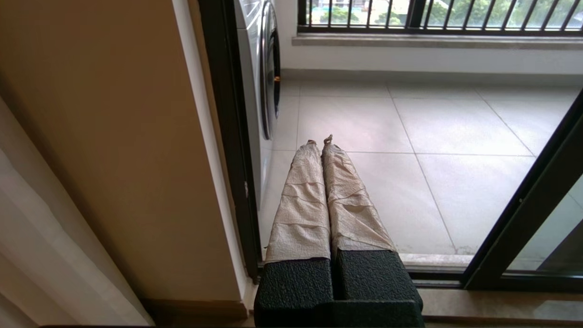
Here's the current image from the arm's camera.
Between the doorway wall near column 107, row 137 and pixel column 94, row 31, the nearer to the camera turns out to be pixel column 94, row 31.
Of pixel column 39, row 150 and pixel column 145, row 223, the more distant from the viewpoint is pixel column 145, row 223.
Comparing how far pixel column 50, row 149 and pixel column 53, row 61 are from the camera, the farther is pixel column 50, row 149.
